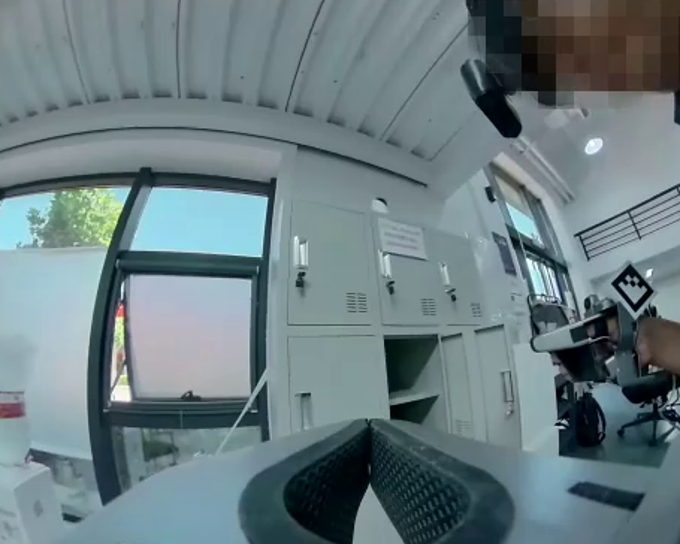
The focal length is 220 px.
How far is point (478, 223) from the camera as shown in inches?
101.03

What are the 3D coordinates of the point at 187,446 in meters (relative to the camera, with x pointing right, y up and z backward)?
(-1.075, -1.113, -1.119)

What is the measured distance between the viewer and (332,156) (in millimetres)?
2027

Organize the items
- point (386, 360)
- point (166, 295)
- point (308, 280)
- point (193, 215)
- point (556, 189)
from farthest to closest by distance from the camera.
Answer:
point (556, 189) → point (193, 215) → point (166, 295) → point (386, 360) → point (308, 280)

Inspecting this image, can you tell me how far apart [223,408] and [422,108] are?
2860mm

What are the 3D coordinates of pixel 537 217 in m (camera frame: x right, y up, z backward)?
(5.423, 1.755, -5.000)

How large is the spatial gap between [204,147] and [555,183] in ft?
30.06

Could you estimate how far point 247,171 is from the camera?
76.05 inches

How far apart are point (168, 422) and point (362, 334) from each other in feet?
4.65

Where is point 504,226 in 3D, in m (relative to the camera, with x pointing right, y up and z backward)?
(2.397, 0.758, -2.862)

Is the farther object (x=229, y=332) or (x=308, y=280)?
(x=229, y=332)

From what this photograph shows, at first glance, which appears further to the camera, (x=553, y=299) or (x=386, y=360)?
(x=553, y=299)

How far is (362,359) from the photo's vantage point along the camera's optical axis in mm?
755

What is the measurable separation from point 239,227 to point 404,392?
1754 mm

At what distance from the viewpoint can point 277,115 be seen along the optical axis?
1801mm

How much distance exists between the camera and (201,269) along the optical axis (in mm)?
1555

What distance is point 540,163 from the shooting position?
16.259ft

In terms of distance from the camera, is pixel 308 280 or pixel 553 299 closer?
pixel 308 280

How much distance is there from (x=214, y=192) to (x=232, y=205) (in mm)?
228

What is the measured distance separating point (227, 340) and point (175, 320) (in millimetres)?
422

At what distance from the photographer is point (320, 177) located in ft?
6.11

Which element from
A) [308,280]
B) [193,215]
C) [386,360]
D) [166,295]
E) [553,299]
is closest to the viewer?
[308,280]

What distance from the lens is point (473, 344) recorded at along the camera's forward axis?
2.544ft
